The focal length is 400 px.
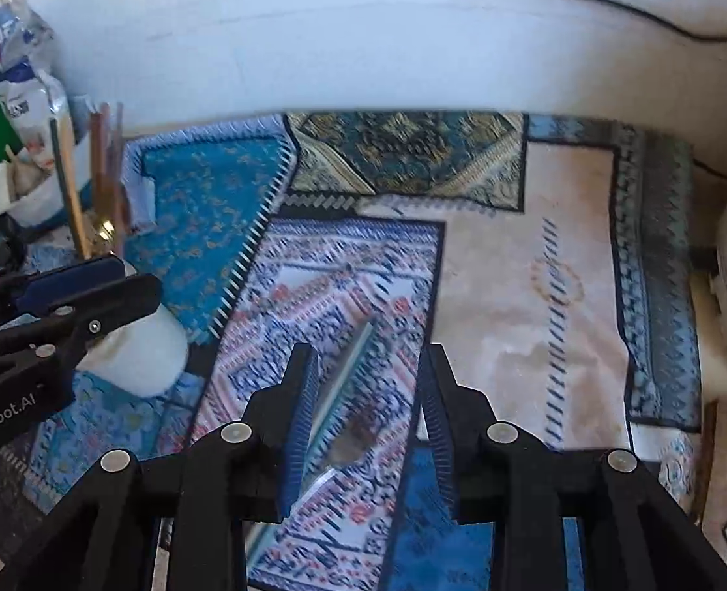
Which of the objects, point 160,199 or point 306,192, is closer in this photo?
point 306,192

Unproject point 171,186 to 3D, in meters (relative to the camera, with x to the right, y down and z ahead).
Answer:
(-0.239, -0.131, 0.446)

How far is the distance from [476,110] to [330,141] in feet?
0.51

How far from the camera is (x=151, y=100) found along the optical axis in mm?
410

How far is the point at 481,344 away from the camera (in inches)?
11.81

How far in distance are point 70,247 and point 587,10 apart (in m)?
0.58

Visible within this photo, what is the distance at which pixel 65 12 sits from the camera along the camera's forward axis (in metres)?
0.29

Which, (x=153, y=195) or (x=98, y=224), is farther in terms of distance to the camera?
(x=153, y=195)

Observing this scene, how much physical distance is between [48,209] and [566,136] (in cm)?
57.3

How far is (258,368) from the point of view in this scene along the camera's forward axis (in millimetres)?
317

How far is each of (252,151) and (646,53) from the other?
0.43m

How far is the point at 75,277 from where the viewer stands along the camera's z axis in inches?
5.91

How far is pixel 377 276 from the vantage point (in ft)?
1.13

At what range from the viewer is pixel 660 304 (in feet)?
0.95

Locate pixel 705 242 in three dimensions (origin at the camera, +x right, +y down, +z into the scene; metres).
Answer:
(0.320, -0.040, 0.272)

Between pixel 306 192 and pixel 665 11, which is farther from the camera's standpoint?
pixel 306 192

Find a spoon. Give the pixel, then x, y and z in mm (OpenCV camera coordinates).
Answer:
(353, 443), at (-7, 108, 279)

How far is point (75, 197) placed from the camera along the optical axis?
9.88 inches
